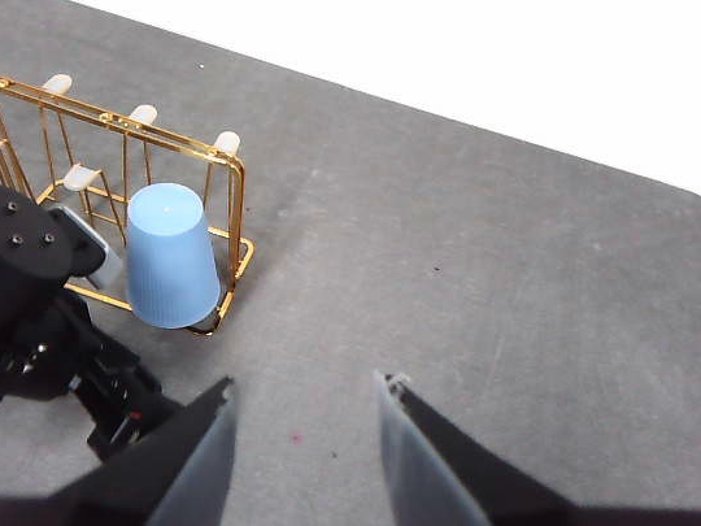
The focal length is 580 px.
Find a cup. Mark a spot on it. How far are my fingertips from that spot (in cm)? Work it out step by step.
Where the fingertips would meet: pixel (317, 390), depth ~ 13.4 cm
Cup: pixel (173, 288), depth ~ 46.9 cm
Forward = object depth - fingertip depth = 46.9 - 13.4 = 33.5 cm
Right of the fingertips ~ -11.6 cm
Down from the fingertips ~ -1.6 cm
Distance = sqrt(forward**2 + right**2 + down**2) = sqrt(33.5**2 + (-11.6)**2 + (-1.6)**2) = 35.5 cm
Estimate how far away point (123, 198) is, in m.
0.616
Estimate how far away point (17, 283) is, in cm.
29.4
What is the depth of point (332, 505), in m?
0.479
